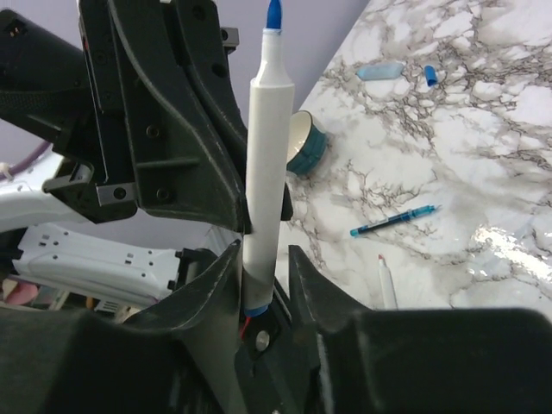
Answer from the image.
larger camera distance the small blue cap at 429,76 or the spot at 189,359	small blue cap at 429,76
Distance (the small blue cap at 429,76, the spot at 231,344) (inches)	18.4
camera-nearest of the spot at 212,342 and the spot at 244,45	spot at 212,342
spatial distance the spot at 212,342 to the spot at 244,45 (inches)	26.8
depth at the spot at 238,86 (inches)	27.3
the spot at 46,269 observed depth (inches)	16.6
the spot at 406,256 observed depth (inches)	15.0
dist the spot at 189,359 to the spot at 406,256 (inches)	14.1
